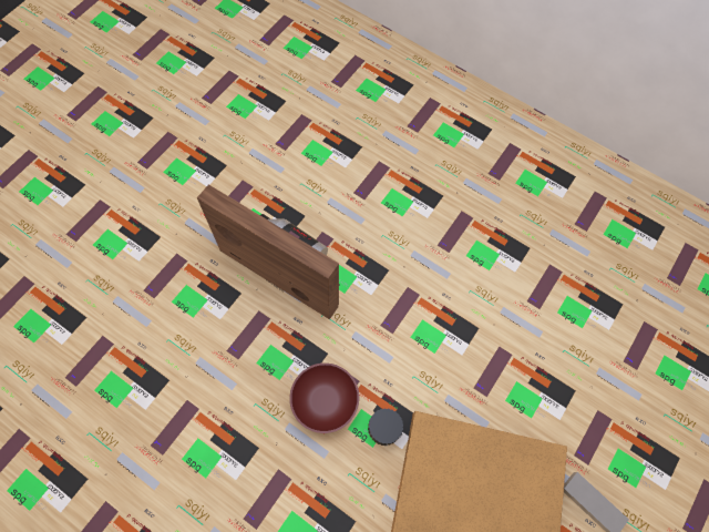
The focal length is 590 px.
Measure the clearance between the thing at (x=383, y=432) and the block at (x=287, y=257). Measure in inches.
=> 6.3
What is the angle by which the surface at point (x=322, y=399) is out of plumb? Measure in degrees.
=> 90
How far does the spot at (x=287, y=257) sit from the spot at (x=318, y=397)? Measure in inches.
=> 9.0
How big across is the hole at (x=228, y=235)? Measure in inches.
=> 1.9
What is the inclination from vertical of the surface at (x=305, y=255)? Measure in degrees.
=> 89
